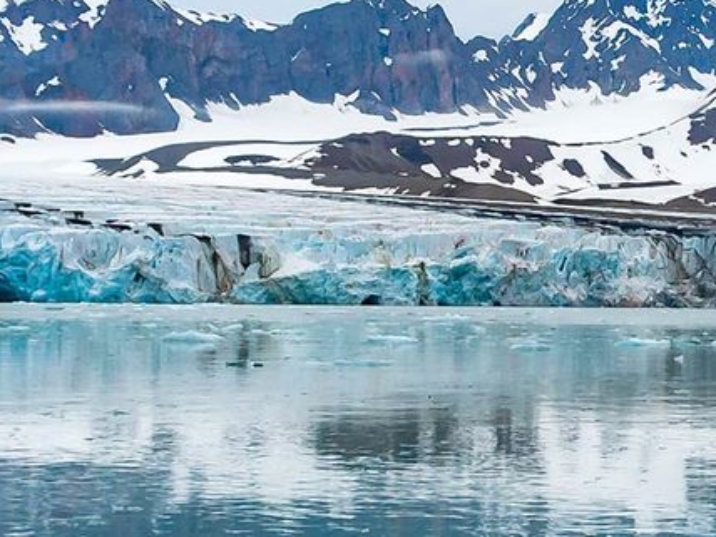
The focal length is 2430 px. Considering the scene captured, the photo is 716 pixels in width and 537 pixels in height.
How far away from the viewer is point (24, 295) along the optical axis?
57.8m

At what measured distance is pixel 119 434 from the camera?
717 inches

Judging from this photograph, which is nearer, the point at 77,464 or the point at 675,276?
the point at 77,464

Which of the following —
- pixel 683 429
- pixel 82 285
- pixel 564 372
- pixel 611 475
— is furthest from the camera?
pixel 82 285

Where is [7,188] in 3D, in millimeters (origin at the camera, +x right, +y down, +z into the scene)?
(-9743, -2256, 69892)

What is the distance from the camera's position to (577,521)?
1265cm

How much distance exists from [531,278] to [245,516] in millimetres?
47874

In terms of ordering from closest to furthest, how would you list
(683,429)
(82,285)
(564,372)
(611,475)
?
(611,475) < (683,429) < (564,372) < (82,285)

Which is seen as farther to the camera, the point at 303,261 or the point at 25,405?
the point at 303,261

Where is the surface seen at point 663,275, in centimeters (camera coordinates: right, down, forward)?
(792, 17, 6256)

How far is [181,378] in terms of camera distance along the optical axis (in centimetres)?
2591

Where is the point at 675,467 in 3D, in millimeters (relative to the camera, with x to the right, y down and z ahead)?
(2050, 1292, 15599)

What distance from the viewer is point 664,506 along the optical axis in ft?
43.8

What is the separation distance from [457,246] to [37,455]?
43498mm

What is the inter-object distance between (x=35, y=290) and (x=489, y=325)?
568 inches

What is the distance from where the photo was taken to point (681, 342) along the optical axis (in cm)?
3865

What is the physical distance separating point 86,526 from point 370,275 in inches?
1818

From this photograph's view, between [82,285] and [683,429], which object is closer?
[683,429]

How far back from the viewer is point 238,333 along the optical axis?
40723mm

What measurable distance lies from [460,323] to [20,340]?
12701 mm

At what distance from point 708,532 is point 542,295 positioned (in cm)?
4909

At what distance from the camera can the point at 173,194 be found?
224 ft

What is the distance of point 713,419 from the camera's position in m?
20.1
